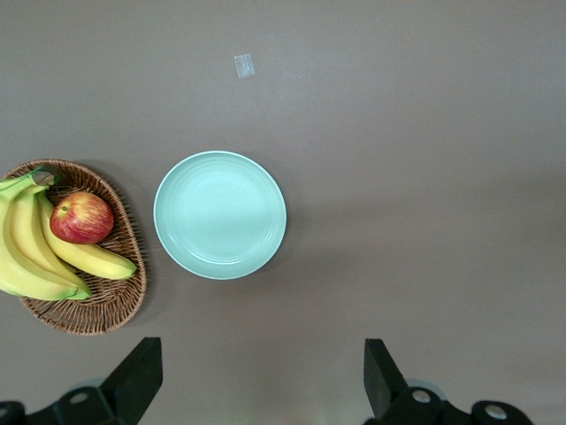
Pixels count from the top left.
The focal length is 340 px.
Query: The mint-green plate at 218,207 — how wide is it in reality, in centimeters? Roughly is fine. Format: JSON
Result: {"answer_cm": 20}
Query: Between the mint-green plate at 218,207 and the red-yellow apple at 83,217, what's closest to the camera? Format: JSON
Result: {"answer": "red-yellow apple"}
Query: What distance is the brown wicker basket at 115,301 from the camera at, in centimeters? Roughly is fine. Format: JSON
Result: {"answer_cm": 55}
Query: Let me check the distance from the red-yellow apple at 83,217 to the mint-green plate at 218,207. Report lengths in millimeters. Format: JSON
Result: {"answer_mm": 185}
